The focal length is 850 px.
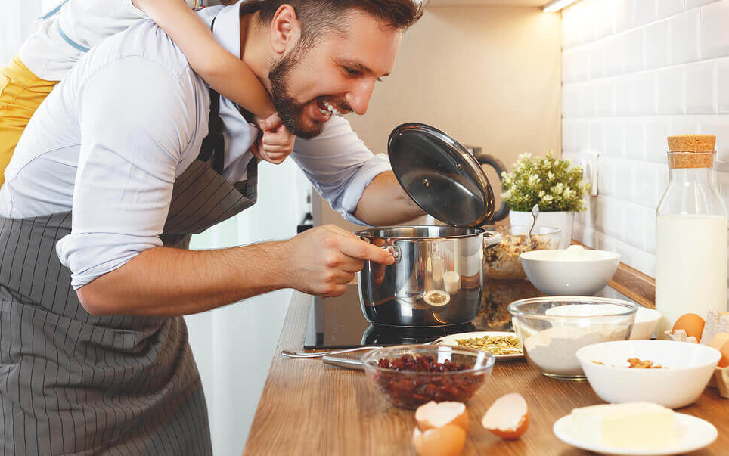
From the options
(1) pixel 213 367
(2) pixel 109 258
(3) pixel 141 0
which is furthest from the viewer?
(1) pixel 213 367

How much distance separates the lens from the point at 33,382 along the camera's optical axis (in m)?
1.37

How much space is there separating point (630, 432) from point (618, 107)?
1205mm

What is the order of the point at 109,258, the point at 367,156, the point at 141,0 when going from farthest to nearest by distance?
the point at 367,156
the point at 141,0
the point at 109,258

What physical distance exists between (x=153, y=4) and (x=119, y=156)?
39 cm

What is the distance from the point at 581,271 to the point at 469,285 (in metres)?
0.26

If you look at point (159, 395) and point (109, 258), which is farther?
point (159, 395)

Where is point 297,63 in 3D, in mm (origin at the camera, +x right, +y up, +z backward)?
(-111, 272, -1390)

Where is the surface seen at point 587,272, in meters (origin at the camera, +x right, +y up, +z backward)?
(0.40, -0.08, -1.52)

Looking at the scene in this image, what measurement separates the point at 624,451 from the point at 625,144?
117cm

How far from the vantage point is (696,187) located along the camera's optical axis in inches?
50.7

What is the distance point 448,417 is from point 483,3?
1720 millimetres

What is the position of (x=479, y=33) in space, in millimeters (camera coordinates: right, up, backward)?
(339, 571, -2439)

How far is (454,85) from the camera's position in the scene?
2474 millimetres

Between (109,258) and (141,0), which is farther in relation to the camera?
(141,0)

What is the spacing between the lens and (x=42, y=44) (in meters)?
1.69

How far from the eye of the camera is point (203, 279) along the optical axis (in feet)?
4.08

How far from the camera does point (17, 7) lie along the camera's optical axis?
2624 millimetres

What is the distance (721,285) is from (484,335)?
0.36 metres

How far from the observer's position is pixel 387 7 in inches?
52.8

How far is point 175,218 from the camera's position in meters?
1.52

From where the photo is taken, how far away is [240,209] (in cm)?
155

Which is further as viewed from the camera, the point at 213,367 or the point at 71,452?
the point at 213,367
